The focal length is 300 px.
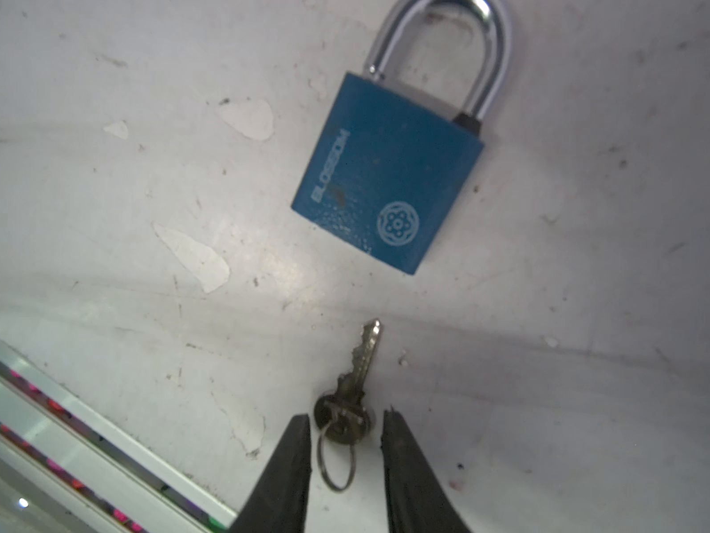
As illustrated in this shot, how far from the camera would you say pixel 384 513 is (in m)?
0.110

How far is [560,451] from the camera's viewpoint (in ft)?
0.314

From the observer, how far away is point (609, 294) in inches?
3.32

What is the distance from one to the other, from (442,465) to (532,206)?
0.268 feet

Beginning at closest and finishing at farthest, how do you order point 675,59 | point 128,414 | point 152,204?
point 675,59 → point 152,204 → point 128,414

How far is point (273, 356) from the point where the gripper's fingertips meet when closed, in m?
0.031

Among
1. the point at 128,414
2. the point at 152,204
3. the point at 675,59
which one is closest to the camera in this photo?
the point at 675,59

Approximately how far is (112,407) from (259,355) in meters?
0.071

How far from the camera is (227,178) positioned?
9.1 cm

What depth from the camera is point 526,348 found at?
0.090 meters

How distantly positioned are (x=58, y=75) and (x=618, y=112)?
16.4 centimetres

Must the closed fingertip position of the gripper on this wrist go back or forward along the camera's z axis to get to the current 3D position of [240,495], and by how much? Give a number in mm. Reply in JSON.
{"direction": "forward", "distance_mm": 22}

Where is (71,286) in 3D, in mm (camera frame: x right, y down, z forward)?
(-107, 7, 108)

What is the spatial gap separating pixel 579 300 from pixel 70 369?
0.596 feet

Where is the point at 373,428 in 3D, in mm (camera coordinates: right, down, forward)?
(6, 51, 103)

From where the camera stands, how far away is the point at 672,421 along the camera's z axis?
3.52 inches

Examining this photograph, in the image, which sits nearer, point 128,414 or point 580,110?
point 580,110

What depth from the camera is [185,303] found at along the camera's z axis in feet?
0.337

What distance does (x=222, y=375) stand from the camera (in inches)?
4.21

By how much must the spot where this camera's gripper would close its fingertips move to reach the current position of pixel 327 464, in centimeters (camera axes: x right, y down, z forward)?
(-0.5, 1.8, 1.3)

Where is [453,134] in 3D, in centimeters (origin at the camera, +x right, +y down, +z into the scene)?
(2.2, -2.8, 6.8)

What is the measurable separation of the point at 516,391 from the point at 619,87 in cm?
8.0

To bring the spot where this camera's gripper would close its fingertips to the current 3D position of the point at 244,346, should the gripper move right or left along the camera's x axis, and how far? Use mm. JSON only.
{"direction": "left", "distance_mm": 34}

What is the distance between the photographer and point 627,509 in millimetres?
97

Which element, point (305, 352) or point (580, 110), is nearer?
point (580, 110)

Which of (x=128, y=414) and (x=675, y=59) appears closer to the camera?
(x=675, y=59)

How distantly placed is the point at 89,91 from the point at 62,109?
1.3 centimetres
